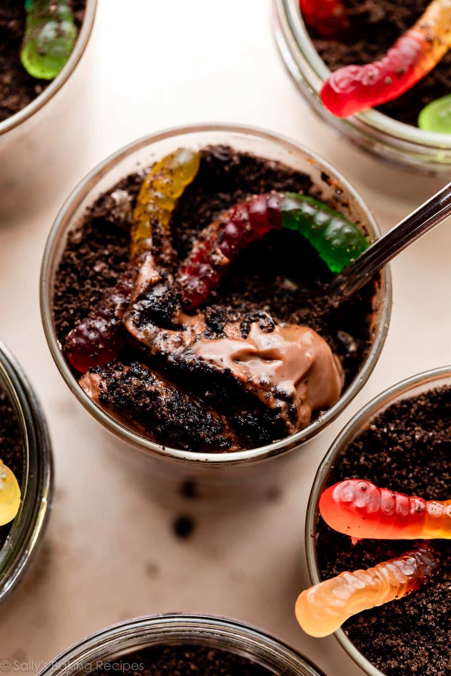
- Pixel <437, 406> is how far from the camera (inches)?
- 10.2 inches
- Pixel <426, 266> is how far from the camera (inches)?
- 11.2 inches
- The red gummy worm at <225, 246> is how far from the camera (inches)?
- 10.0 inches
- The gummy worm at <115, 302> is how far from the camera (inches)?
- 9.9 inches
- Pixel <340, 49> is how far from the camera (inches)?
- 11.3 inches
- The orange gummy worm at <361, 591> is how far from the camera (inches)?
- 9.3 inches
